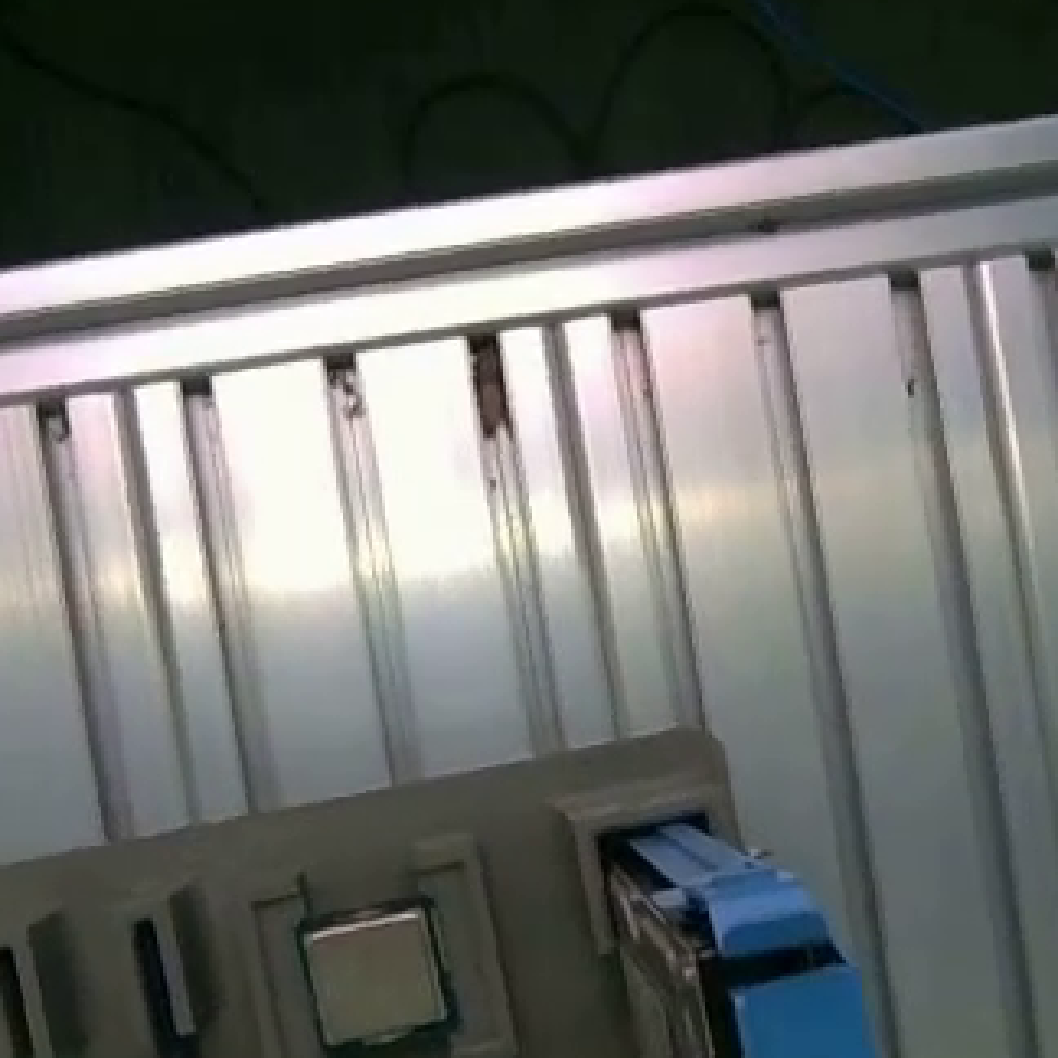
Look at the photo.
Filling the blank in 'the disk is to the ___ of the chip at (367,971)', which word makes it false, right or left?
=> Left
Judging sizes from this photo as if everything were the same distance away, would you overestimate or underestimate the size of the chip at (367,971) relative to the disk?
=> Underestimate
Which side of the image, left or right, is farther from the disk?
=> Left
